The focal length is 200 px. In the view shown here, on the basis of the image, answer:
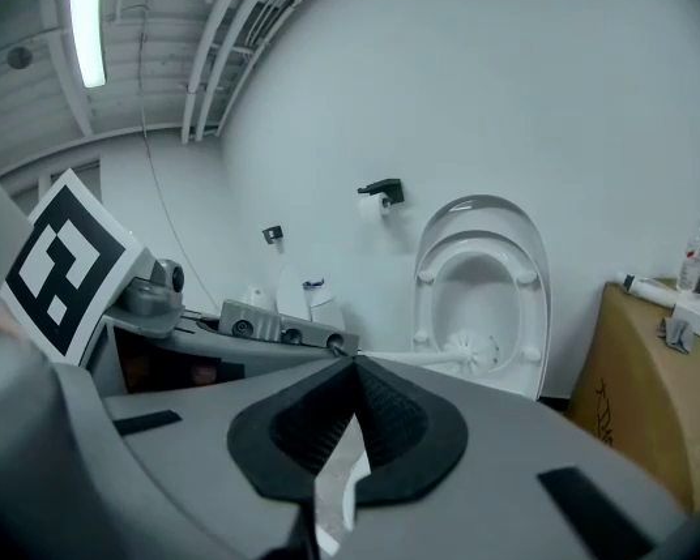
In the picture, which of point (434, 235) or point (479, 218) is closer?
point (479, 218)

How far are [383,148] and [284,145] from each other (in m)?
0.83

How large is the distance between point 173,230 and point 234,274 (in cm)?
92.9

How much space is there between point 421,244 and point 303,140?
102.7 cm

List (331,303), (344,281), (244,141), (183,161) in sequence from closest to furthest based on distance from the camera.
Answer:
(331,303) < (344,281) < (244,141) < (183,161)

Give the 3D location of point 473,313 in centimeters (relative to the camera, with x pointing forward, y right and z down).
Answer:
(50.1, 34.6, 10.1)

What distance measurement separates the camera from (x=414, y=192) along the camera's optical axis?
0.73m

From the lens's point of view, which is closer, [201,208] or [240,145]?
[240,145]

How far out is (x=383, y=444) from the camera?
0.259 ft

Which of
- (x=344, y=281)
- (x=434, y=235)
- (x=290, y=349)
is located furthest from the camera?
(x=344, y=281)

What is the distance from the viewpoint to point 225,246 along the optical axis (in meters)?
2.25

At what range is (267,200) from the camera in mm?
1551

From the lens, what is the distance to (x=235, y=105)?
1.45 m

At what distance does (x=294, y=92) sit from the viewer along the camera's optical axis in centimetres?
91.3

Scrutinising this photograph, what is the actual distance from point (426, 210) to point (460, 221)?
0.30 metres

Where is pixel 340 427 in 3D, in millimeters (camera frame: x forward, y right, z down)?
(96, -6, 81)

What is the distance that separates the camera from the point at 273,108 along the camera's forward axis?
1.09 m

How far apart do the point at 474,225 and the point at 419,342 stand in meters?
0.38

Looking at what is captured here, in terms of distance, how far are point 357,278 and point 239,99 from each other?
2.13 metres

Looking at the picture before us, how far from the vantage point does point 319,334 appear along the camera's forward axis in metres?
0.13

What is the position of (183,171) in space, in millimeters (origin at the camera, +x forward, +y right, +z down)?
(1793, -2067, -1279)

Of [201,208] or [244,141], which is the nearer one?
[244,141]

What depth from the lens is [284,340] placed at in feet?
0.40
